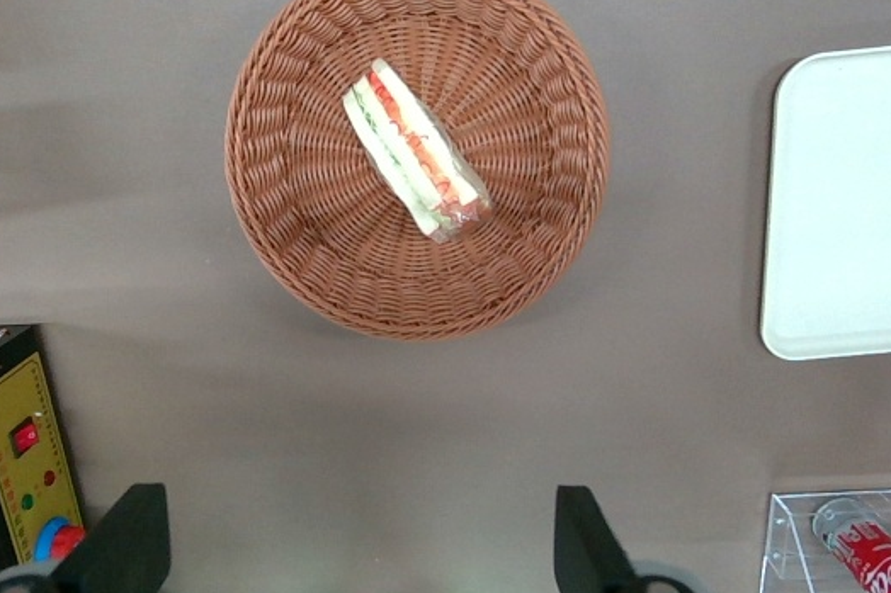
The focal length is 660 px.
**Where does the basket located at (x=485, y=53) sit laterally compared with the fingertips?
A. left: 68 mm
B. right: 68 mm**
B. right: 68 mm

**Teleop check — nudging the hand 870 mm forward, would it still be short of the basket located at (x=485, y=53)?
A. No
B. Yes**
A. No

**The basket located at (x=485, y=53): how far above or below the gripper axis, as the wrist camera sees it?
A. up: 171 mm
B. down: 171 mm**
A. up: 171 mm

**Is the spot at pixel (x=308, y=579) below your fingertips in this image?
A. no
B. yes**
B. yes

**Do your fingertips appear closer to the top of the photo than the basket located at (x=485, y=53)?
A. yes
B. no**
B. no

